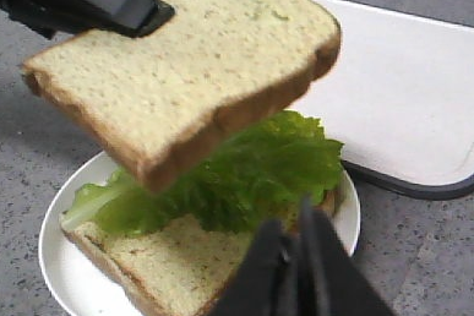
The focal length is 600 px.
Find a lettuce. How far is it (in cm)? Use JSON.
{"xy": [281, 161], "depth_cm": 35.9}
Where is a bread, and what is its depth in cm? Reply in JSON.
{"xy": [243, 48], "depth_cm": 29.2}
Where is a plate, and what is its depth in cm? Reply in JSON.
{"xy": [93, 299], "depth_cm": 32.6}
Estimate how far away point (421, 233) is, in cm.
36.7
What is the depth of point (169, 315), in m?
0.29
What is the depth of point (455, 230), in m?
0.37
